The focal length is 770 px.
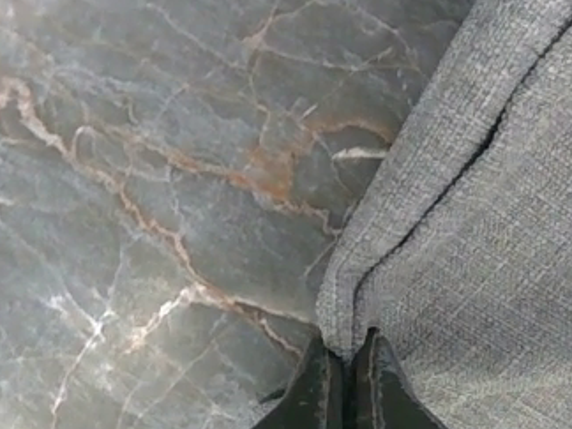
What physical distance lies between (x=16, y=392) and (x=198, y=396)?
36 millimetres

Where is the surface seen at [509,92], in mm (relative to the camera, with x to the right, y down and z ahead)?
(40, -22, 134)

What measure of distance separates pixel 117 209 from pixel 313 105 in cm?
4.1

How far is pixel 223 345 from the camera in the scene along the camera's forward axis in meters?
0.154

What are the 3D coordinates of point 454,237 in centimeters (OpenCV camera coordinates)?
(3.2, 0.4, 14.3)

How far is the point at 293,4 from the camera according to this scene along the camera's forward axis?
0.436 ft

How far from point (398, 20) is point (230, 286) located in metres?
0.059

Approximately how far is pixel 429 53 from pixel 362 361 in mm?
55

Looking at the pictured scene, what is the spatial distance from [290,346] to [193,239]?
30 mm

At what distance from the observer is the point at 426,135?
136 mm

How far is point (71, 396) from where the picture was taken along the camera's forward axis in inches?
6.21

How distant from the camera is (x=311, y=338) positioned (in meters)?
0.153

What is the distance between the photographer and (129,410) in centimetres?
15.9

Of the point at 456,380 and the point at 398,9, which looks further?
the point at 456,380

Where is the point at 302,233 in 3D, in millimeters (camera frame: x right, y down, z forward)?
(4, 4, 146)

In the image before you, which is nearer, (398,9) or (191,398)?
(398,9)

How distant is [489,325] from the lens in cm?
14.9

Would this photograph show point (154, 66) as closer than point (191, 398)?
Yes

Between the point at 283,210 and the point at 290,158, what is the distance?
10 millimetres

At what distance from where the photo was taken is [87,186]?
0.470 feet

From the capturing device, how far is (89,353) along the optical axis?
6.08 inches
